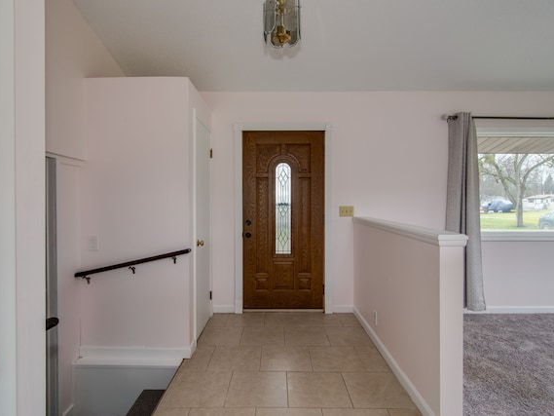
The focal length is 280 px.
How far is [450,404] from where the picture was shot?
150cm

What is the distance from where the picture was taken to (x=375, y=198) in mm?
3217

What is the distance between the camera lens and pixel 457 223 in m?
3.05

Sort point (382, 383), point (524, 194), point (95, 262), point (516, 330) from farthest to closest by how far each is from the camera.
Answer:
point (524, 194) > point (516, 330) > point (95, 262) > point (382, 383)

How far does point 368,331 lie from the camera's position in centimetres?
267

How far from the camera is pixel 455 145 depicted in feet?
10.1

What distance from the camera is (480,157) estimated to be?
329 centimetres

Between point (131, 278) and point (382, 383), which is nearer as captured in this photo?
point (382, 383)

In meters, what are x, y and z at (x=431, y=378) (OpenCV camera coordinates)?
(0.89, 0.98, 1.60)

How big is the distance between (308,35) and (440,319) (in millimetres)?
2404

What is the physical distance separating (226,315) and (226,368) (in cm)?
100

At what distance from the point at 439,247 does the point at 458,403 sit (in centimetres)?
85

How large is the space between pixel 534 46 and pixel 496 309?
272cm

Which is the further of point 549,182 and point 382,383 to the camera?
point 549,182

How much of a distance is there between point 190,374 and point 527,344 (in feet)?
9.73

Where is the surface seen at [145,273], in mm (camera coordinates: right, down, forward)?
(-1119, 555, 2347)

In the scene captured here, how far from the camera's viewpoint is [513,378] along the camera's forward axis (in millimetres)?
2058

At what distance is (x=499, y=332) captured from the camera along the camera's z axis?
2731 millimetres

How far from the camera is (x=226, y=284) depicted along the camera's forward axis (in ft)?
10.5

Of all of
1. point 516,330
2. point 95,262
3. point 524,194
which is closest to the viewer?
point 95,262

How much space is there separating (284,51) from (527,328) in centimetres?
367

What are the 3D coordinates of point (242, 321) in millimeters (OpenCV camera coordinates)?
(-368, 1226, 2974)

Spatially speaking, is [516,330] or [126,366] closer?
[126,366]
